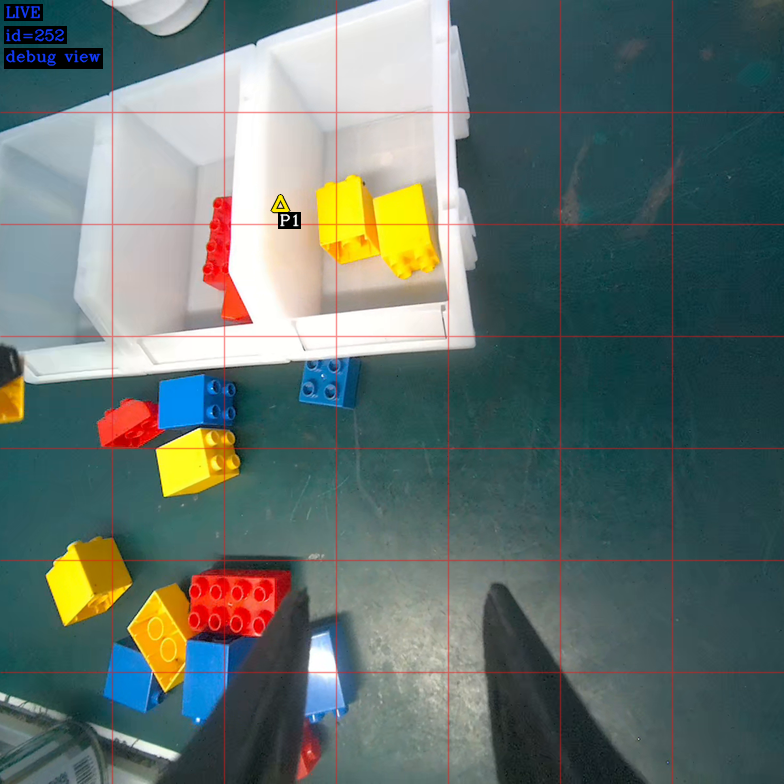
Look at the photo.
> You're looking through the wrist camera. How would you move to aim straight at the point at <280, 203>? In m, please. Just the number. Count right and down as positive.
[-0.063, -0.047]
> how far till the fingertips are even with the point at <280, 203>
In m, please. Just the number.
0.228
